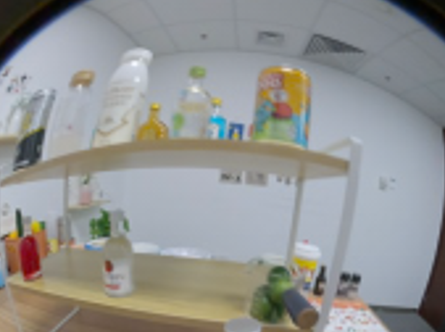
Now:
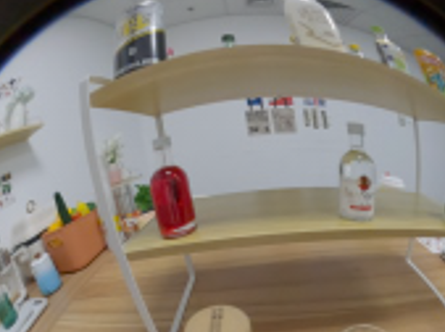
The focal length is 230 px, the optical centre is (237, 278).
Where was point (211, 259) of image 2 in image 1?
[101, 297]
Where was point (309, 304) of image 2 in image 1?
out of view
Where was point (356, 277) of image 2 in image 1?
out of view
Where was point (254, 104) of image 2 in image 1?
hidden
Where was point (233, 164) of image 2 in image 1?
[199, 208]
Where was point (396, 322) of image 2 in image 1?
out of view
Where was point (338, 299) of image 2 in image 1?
out of view
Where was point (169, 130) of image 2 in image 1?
hidden
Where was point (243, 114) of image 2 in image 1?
hidden
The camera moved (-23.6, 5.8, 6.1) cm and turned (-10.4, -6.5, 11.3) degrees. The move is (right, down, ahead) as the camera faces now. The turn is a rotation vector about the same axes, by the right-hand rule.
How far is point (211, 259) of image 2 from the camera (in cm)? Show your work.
Same point in image 1: (101, 297)
Lens distortion: too large to triangulate
Depth by eye ≈ 52.4 cm
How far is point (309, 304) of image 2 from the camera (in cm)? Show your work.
Same point in image 1: out of view, so can't triangulate
Depth by eye ≈ 35.0 cm
